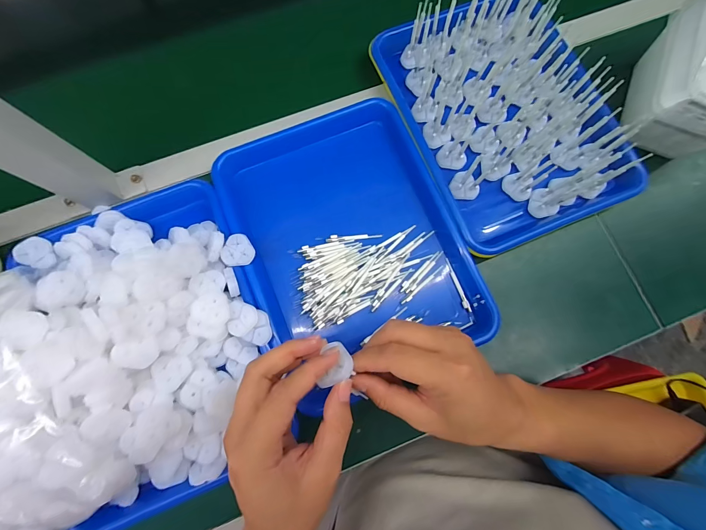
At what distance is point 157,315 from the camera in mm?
304

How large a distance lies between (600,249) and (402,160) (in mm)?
280

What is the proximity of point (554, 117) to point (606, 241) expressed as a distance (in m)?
0.173

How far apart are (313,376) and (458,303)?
215 mm

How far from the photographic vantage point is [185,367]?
0.318 metres

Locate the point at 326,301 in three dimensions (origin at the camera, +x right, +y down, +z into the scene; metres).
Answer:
(-0.031, 0.043, 0.357)

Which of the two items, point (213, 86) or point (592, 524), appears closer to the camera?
point (592, 524)

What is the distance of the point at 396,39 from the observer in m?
0.413

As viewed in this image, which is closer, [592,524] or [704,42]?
[592,524]

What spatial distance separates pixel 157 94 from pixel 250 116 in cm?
18.5

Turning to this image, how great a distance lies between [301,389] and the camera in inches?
8.82

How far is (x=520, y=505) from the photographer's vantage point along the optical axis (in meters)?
0.262

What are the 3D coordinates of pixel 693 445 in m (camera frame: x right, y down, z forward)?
(0.315, 0.166, 0.282)

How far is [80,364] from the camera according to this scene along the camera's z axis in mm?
286

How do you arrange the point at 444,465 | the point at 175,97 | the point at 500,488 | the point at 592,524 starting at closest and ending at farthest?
1. the point at 592,524
2. the point at 500,488
3. the point at 444,465
4. the point at 175,97

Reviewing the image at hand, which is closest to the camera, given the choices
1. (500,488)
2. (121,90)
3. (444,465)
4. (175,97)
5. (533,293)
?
(500,488)

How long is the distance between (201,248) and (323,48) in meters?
0.559

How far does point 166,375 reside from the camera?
31.0cm

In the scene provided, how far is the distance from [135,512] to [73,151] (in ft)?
1.269

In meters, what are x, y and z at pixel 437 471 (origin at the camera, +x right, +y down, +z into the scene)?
(0.092, 0.225, 0.332)

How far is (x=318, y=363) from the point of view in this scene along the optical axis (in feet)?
0.766

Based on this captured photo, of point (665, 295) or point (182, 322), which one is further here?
point (665, 295)

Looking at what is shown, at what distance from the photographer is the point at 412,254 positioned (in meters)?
0.381
